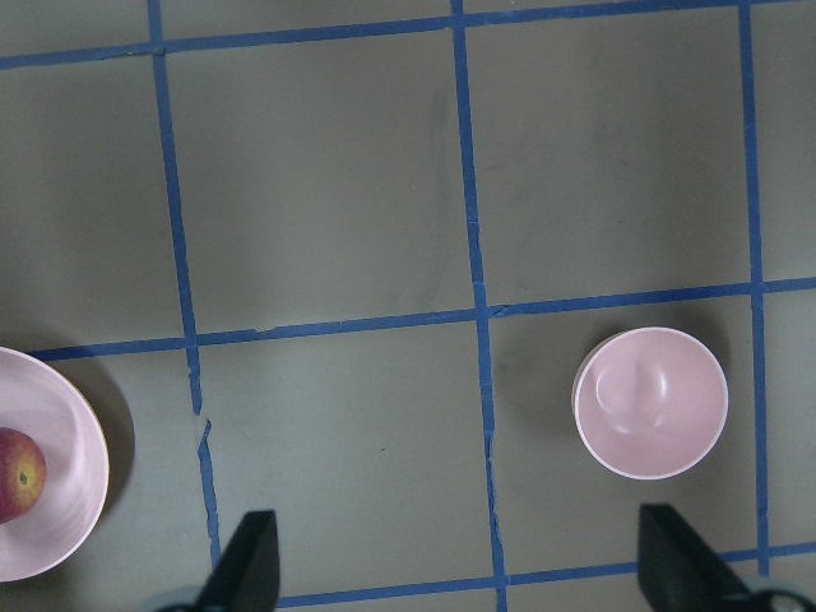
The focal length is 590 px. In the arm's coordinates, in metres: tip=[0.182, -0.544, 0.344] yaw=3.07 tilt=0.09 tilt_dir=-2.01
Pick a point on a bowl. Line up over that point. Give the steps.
Bowl: pixel (652, 403)
Spot straight below the gripper: (416, 367)
Gap right in the picture ~ 0.201 m
Gap up in the picture ~ -0.036 m
Picture right, in the arm's axes = (cos(yaw), sin(yaw)) = (cos(3.07), sin(3.07)) = (-0.997, 0.072)
Picture up, in the arm's axes = (-sin(yaw), cos(yaw)) = (-0.072, -0.997)
Move = gap right * picture right + gap up * picture up = 0.201 * (-0.997, 0.072) + (-0.036) * (-0.072, -0.997) = (-0.198, 0.050) m
Target = tip + move = (0.182, -0.544) + (-0.198, 0.050) = (-0.016, -0.494) m
Distance to move = sqrt((-0.198)**2 + 0.050**2) = 0.204 m
Lined up before moving (within 0.02 m)? 0.204 >= 0.02, so no
